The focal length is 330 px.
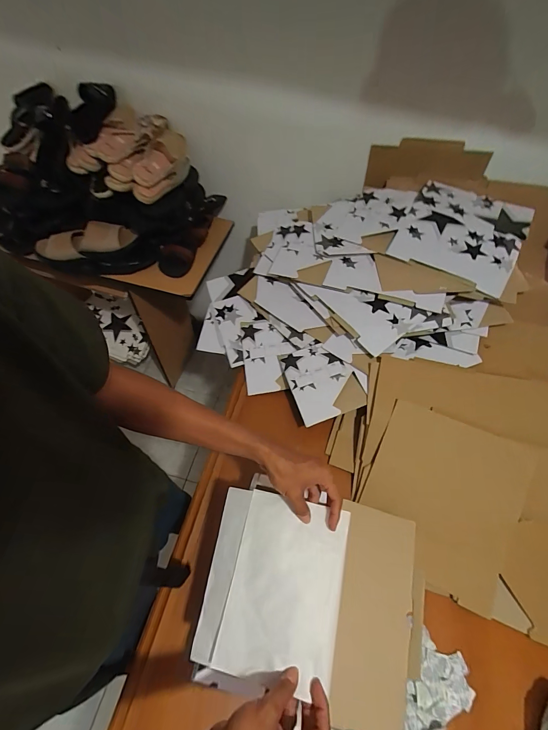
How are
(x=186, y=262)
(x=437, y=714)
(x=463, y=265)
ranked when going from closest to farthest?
1. (x=437, y=714)
2. (x=463, y=265)
3. (x=186, y=262)

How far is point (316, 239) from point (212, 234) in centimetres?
47.2

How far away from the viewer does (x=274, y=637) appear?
0.417 metres

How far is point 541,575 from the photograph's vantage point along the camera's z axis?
0.592 meters

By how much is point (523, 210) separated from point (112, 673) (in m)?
1.328

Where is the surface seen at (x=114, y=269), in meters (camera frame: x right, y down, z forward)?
(-0.499, -0.298, 1.025)

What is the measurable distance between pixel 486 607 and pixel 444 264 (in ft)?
2.302

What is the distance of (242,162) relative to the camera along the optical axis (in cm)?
118.1

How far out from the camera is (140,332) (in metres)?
1.476

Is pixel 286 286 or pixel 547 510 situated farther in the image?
pixel 286 286

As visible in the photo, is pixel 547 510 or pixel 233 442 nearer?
pixel 233 442

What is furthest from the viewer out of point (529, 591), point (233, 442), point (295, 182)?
point (295, 182)

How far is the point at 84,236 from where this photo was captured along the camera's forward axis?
101.8 centimetres

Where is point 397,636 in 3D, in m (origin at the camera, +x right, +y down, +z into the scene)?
(0.185, 0.408, 0.492)

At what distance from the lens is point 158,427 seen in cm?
44.5

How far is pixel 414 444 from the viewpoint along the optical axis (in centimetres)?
65.4

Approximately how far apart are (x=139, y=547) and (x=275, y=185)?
127.0 cm

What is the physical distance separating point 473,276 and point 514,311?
147mm

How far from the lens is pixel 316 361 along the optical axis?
0.770m

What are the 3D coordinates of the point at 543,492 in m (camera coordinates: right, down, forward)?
(0.512, 0.241, 0.621)

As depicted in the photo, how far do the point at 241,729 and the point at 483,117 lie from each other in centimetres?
148.9

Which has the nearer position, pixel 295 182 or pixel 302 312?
pixel 302 312

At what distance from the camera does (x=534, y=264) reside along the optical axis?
0.969m
